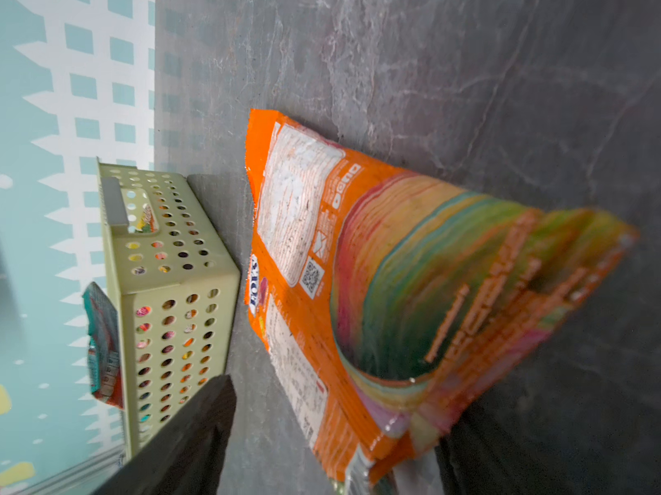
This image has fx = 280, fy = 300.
Which side of centre, left or right, is the only one the basket @ x=172, y=272 is absent from?
=> right
If the photo were rotated a quarter turn counterclockwise, would the basket @ x=172, y=272 end up nearer the top or bottom?
=> bottom
